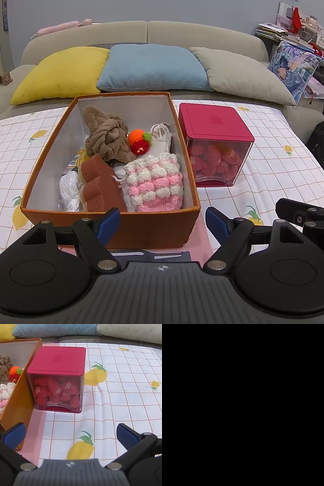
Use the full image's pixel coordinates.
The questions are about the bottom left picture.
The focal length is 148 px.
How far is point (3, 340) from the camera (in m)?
0.667
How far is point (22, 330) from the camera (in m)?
0.643
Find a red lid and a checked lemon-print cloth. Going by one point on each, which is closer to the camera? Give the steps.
Red lid: at (57, 360), depth ≈ 31.9 cm
Checked lemon-print cloth: at (133, 394), depth ≈ 39.6 cm
Compare the depths: 31.9 < 39.6
Answer: red lid
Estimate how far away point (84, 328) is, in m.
0.644
